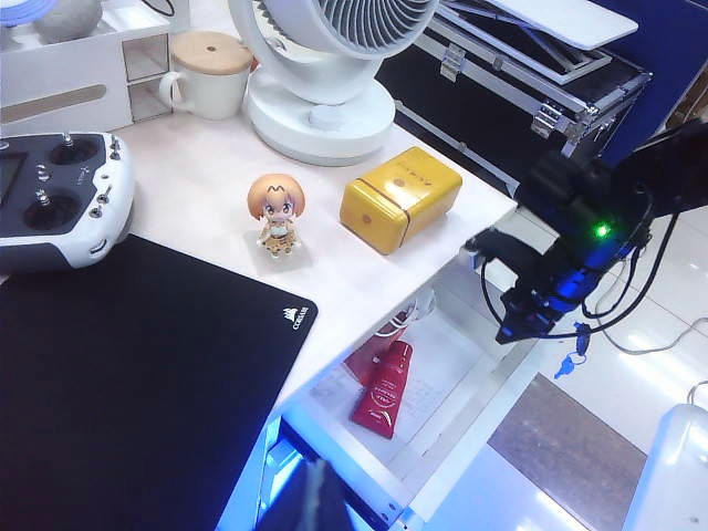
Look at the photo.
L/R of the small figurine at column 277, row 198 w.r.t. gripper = left
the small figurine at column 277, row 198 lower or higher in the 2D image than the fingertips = higher
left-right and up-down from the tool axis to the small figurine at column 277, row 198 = left 3.0 inches, then down 3.8 inches
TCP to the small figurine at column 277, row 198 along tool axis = 15.1 inches
